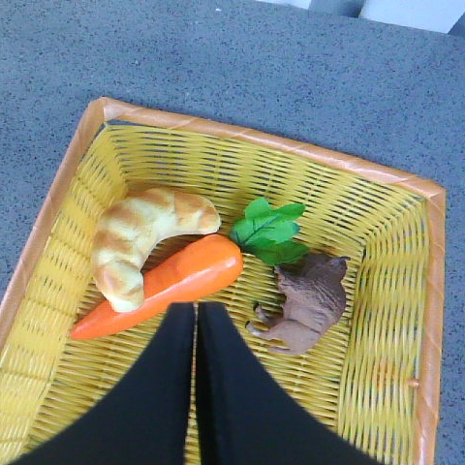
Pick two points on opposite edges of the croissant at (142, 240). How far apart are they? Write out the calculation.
True span ≈ 9.8 cm
Opposite edges: (96, 286), (189, 194)
Apparent span = √((189 - 96)² + (286 - 194)²) = 131 px
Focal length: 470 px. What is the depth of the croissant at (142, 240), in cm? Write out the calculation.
Distance = focal length × true span / apparent span = 470 × 9.8 / 131 = 35.2 cm
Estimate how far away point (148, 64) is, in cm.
45.1
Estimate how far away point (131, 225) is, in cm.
34.0
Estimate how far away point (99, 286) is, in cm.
33.2
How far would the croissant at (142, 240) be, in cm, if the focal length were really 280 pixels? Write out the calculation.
Distance = focal length × true span / apparent span = 280 × 9.8 / 131 = 20.9 cm
